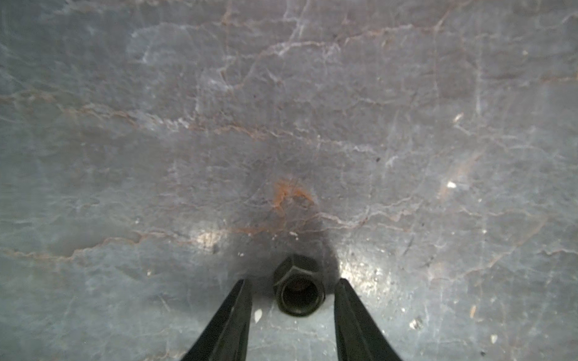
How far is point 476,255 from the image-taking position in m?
0.101

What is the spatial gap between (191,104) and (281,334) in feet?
0.357

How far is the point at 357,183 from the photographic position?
9.1 cm

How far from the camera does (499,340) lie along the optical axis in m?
0.112

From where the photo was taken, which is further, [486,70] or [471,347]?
[471,347]

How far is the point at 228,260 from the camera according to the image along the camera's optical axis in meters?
0.096

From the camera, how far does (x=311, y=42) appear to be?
0.080 m

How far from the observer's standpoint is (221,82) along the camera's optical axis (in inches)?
3.19

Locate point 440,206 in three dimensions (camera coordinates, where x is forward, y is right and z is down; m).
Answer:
(0.095, 0.070, 0.011)

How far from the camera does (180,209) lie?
0.296ft

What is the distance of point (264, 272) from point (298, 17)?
0.335 ft

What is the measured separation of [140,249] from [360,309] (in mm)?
95

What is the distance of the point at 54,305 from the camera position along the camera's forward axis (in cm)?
9.6

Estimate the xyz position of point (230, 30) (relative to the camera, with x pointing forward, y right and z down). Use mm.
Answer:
(78, -22, -54)

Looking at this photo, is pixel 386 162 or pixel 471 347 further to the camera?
pixel 471 347

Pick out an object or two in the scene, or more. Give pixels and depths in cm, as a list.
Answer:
- table (279, 91): 8.3 cm
- black nut (299, 291): 9.5 cm

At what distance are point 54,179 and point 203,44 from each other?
0.080 m
